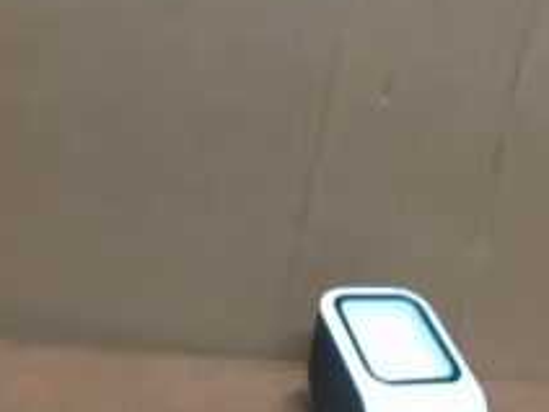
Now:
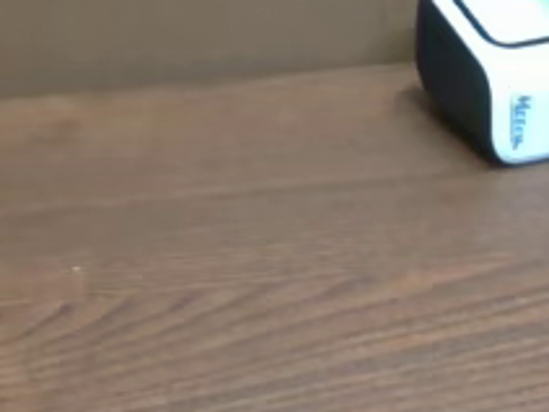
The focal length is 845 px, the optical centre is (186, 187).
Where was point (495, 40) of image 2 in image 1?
[376, 374]
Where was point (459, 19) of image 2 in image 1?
[348, 348]
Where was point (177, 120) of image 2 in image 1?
[85, 386]
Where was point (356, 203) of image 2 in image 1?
out of view
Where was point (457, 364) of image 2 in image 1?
out of view
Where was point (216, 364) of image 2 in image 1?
out of view
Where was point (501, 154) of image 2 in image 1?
out of view
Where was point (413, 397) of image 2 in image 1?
out of view
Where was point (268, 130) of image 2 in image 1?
out of view
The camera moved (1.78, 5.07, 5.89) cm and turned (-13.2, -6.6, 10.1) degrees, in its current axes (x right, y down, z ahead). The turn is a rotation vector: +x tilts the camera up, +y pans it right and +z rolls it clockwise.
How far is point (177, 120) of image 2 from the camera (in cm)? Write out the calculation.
Match in image 1: (85, 386)
Lens distortion: small
Corrected for the turn = (85, 386) rotated by (13.2, 6.6, -10.1) degrees = (203, 194)
Disparity in y = 194 − 120 = 74 px
Pixels from centre = 194 − 187 = 7 px
Depth = (focal length × move down − pixels from centre × move ahead) ÷ disparity = (845 × 5.07 − 7 × 5.89) ÷ 74 = (4284.15 − 41.23) ÷ 74 = 4242.92 ÷ 74 = 57.3 cm
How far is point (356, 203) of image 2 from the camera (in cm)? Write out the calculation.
Match in image 1: out of view, so can't triangulate
Estimated depth ≈ 46.3 cm
